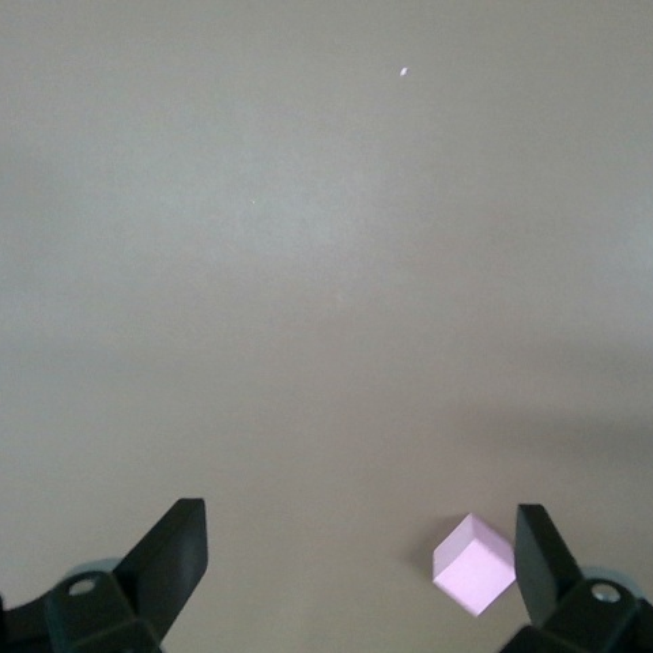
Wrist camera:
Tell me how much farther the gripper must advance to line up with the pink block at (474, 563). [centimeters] 35.0 centimetres
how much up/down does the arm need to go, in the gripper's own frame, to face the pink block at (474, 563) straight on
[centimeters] 20.3 centimetres down
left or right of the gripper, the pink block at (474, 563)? right
